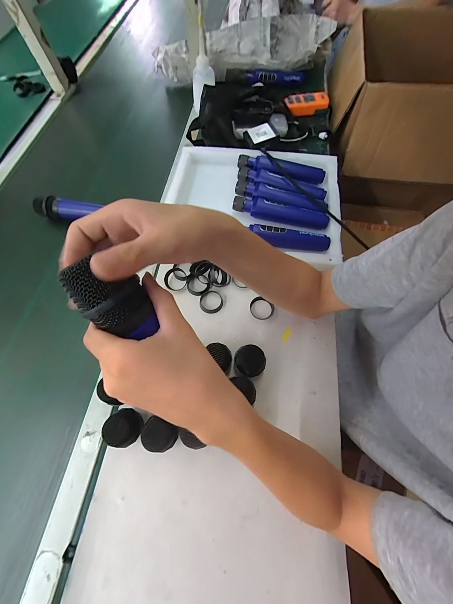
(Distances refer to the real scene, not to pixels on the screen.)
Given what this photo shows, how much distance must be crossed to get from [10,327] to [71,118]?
29.54 inches

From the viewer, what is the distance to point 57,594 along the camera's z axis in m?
0.286

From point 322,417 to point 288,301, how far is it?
18.9 cm

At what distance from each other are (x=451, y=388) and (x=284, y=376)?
203 mm

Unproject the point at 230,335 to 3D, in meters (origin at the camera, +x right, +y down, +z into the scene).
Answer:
(0.006, 0.059, 0.412)

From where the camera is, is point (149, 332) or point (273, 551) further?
point (273, 551)

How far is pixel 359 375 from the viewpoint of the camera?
0.459 metres

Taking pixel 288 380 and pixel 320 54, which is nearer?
pixel 288 380

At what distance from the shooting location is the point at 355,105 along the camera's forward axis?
57.3 centimetres

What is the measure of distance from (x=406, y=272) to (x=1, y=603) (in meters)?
0.639

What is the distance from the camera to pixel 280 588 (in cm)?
28.5

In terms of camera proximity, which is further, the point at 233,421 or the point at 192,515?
the point at 192,515

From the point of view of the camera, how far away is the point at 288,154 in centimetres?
52.3

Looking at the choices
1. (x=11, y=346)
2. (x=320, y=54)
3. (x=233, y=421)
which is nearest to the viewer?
(x=233, y=421)

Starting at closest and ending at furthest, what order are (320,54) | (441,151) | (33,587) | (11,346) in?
1. (33,587)
2. (11,346)
3. (441,151)
4. (320,54)

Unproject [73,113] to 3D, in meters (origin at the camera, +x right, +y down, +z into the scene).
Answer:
(-0.529, -0.653, 0.806)

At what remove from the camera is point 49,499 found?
1.104ft

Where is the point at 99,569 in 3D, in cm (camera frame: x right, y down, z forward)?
(-15.7, 33.3, 28.9)

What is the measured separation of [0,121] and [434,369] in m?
1.181

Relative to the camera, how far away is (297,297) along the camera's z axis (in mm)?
331

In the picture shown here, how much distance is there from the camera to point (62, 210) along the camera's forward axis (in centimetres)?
50.8

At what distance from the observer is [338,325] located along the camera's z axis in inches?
20.37

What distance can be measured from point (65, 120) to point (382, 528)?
1.208 meters
